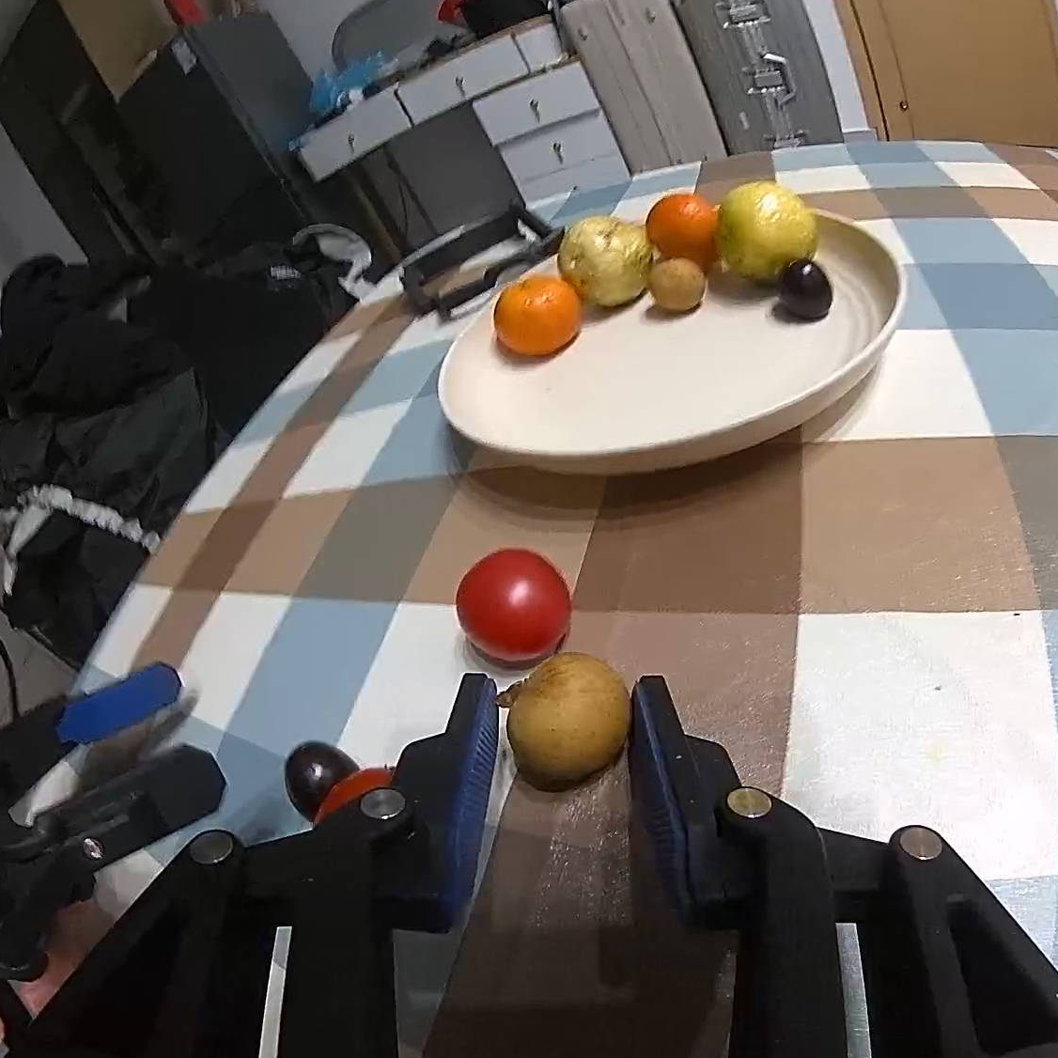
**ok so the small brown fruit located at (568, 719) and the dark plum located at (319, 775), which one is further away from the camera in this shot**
The dark plum.

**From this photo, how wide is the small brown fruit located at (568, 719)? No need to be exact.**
29 mm.

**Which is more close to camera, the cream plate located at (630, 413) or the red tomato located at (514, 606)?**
The red tomato.

